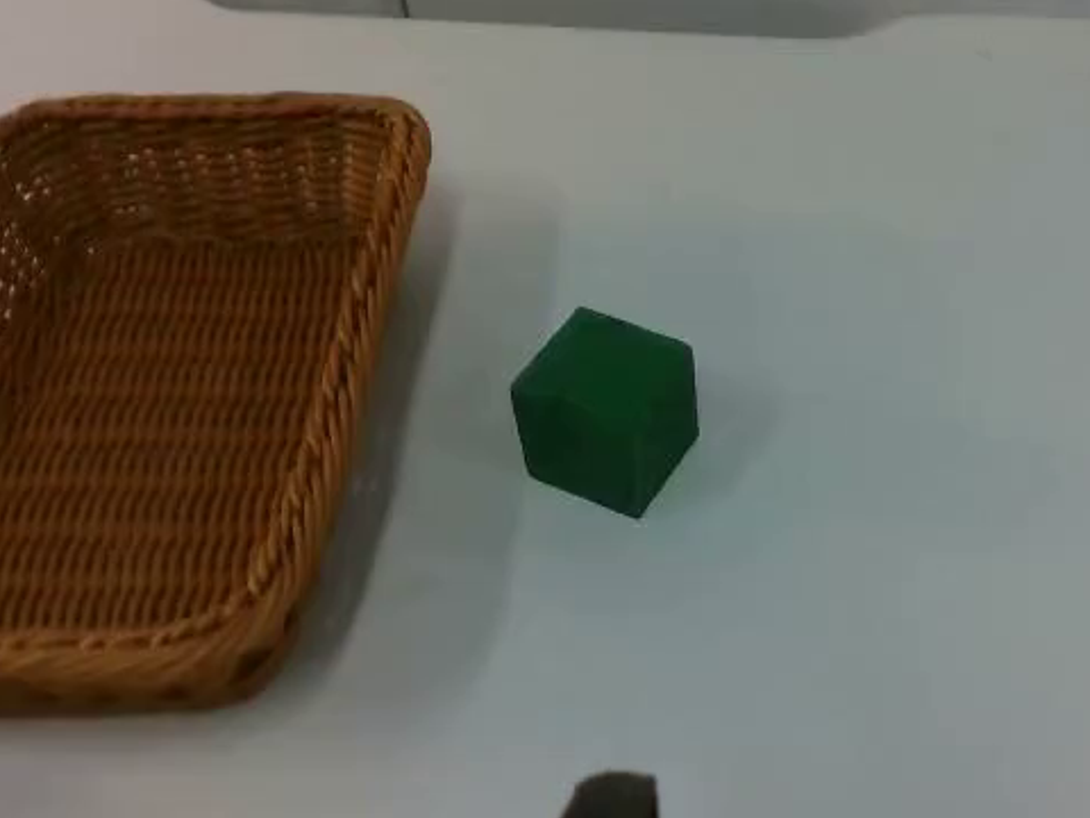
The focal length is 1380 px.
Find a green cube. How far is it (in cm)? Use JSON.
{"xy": [607, 414], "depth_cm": 48.0}
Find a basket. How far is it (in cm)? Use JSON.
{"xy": [198, 251], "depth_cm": 61.1}
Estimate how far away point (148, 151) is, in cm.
59.9
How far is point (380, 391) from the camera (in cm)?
56.4
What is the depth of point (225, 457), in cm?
52.8
